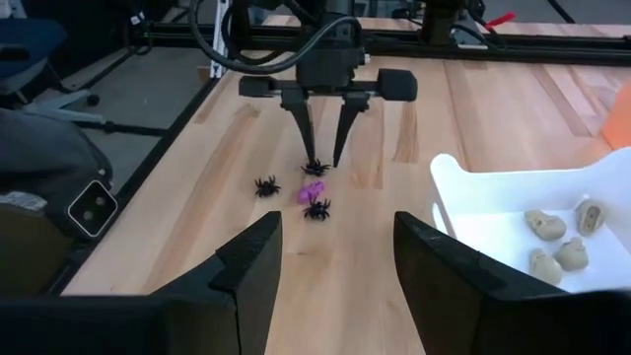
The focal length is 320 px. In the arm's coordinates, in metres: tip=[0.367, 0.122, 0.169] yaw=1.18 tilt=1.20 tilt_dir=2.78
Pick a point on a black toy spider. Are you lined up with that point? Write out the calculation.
Black toy spider: pixel (316, 212)
Spot straight below the gripper: below the picture
Gap right in the picture ≈ -0.018 m
Gap up in the picture ≈ 0.151 m
Picture right, in the arm's axes = (cos(yaw), sin(yaw)) = (cos(1.18), sin(1.18)) = (0.381, 0.925)
Picture up, in the arm's axes = (-sin(yaw), cos(yaw)) = (-0.925, 0.381)
Move = gap right × picture right + gap up × picture up = -0.018 × (0.381, 0.925) + 0.151 × (-0.925, 0.381) = (-0.147, 0.041) m
Target = tip + move = (0.367, 0.122) + (-0.147, 0.041) = (0.220, 0.163) m
Length of the move = √((-0.147)² + 0.041²) = 0.153 m
Lined up (within 0.02 m)? 0.153 ≥ 0.02, so no
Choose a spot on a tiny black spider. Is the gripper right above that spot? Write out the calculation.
Tiny black spider: pixel (268, 188)
Spot straight below the gripper: below the picture
Gap right in the picture ≈ -0.071 m
Gap up in the picture ≈ 0.185 m
Picture right, in the arm's axes = (cos(yaw), sin(yaw)) = (cos(1.18), sin(1.18)) = (0.381, 0.925)
Picture up, in the arm's axes = (-sin(yaw), cos(yaw)) = (-0.925, 0.381)
Move = gap right × picture right + gap up × picture up = -0.071 × (0.381, 0.925) + 0.185 × (-0.925, 0.381) = (-0.198, 0.005) m
Target = tip + move = (0.367, 0.122) + (-0.198, 0.005) = (0.169, 0.127) m
Length of the move = √((-0.198)² + 0.005²) = 0.198 m
Lined up (within 0.02 m)? 0.198 ≥ 0.02, so no
